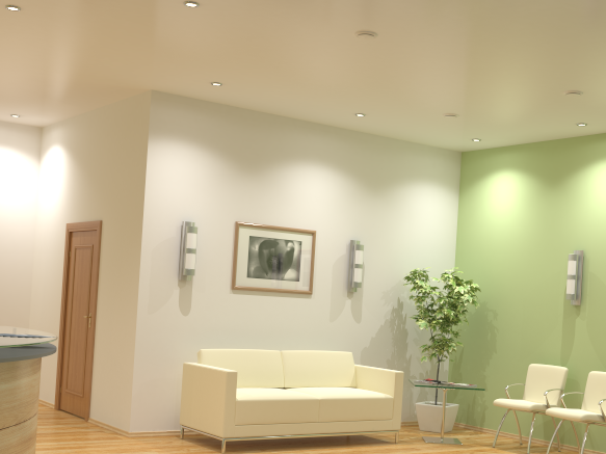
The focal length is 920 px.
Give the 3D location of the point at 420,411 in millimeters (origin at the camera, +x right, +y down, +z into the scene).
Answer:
(1338, 2109, 10344)

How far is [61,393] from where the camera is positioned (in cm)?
1046

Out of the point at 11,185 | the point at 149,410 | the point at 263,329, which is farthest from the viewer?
the point at 11,185

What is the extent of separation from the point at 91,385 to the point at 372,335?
3.14 metres

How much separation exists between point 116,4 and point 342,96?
281 centimetres

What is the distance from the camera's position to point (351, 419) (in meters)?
8.99

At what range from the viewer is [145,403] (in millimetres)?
8929

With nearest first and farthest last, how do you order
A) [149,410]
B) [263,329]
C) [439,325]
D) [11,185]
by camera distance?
1. [149,410]
2. [263,329]
3. [439,325]
4. [11,185]

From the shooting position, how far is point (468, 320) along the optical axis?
10.9 metres

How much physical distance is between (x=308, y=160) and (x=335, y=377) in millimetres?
2362

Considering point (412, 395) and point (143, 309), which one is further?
point (412, 395)

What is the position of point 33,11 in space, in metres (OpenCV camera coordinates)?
(-1.91, -1.52, 6.80)

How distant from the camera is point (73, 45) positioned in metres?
7.64

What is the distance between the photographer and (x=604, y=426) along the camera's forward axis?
861cm

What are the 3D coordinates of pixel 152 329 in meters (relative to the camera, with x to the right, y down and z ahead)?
(-1.46, 1.00, 9.00)

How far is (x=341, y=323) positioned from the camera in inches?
404

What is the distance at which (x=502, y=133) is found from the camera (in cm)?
998

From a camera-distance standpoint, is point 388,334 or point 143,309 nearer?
point 143,309

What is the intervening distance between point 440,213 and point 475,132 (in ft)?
4.61

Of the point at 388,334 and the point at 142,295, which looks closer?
the point at 142,295

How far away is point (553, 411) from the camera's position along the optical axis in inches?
344

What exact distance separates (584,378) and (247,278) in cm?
367

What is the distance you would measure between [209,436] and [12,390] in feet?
13.6
